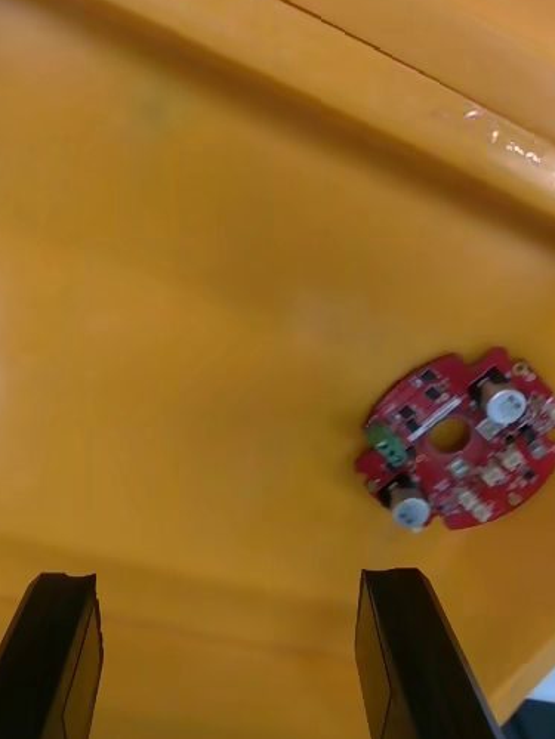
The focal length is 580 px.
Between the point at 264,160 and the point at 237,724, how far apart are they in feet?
0.89

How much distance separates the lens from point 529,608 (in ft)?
0.91

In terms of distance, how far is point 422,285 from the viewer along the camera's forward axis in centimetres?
23.5

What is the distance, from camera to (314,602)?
32.6cm

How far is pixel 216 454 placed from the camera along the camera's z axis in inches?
10.34

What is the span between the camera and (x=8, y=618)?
281 mm

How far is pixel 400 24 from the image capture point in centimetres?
12.6

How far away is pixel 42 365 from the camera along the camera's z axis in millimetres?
226

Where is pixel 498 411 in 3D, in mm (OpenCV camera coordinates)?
(89, 17, 245)

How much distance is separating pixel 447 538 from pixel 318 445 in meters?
0.10

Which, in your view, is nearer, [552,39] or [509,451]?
[552,39]

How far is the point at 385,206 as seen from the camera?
21.5 cm

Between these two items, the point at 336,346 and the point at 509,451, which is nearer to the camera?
the point at 336,346

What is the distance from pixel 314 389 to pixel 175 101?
0.424 ft

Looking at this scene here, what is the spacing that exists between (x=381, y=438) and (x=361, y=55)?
0.16 metres

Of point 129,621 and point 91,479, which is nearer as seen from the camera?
point 91,479

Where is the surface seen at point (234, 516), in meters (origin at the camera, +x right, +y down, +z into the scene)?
(-0.021, 0.070, 0.284)
